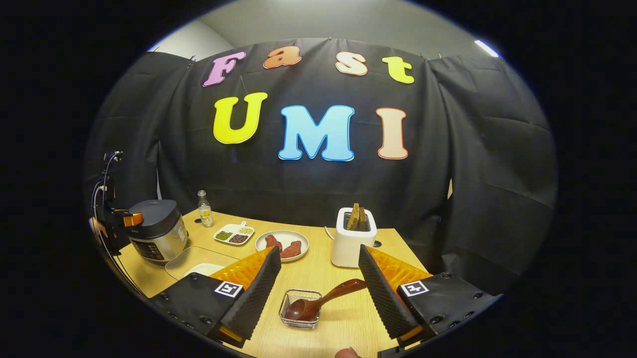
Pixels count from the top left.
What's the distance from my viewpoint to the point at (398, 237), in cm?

60.2 cm

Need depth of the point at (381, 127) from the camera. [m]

0.727 m

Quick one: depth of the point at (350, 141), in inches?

29.3 in

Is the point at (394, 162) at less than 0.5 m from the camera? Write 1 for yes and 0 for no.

0

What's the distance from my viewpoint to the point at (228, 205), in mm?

812 mm

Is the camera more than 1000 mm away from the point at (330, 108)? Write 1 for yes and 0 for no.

0

